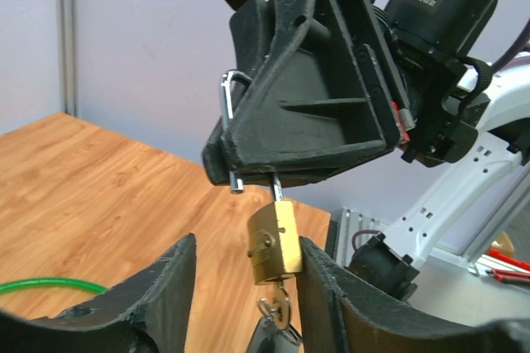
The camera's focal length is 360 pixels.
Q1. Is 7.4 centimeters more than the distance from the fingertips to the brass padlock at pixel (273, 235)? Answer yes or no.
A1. Yes.

